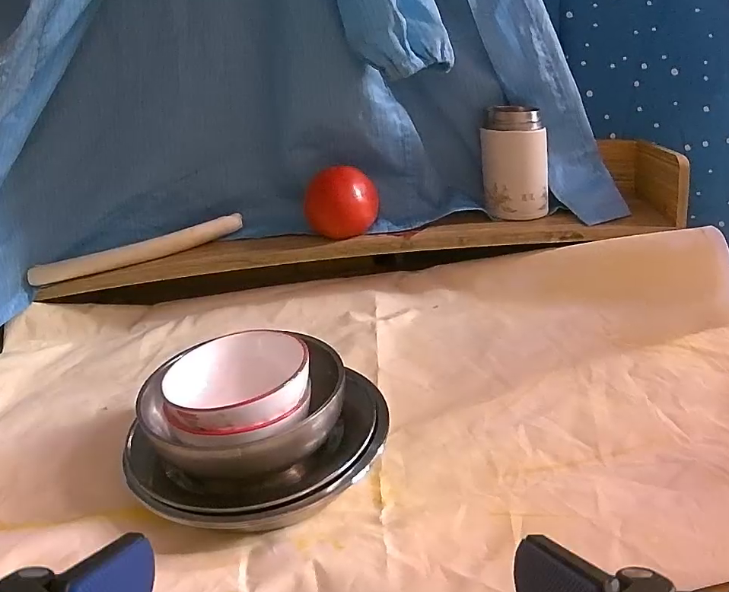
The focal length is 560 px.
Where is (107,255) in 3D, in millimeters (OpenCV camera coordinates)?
(-262, -49, 541)

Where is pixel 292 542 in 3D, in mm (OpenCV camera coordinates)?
(-36, 125, 267)

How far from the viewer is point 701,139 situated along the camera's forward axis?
55.4cm

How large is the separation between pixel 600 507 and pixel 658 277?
29.3cm

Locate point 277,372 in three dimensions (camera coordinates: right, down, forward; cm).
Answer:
(-4.9, 4.3, 31.3)

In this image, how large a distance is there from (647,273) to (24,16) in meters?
0.566

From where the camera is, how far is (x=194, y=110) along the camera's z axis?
54.6 cm

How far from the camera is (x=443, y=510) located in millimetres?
284

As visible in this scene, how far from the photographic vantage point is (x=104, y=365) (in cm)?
49.4

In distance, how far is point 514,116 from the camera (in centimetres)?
51.5

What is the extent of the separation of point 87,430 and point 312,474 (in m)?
0.212

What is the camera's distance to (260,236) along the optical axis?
577mm

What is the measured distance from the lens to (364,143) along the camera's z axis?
1.793ft

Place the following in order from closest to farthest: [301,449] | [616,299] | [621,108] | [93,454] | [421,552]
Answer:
1. [421,552]
2. [301,449]
3. [93,454]
4. [616,299]
5. [621,108]

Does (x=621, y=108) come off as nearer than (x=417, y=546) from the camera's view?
No

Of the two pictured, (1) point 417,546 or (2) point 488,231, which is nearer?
(1) point 417,546

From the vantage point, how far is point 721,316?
45.6 cm

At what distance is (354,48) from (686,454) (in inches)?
15.84

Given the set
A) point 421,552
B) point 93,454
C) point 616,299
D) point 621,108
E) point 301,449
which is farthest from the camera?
point 621,108

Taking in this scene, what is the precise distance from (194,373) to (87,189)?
33.2 cm

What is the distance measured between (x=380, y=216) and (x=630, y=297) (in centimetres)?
25.7

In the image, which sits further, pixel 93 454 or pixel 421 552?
pixel 93 454

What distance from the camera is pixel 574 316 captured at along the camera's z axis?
1.607ft
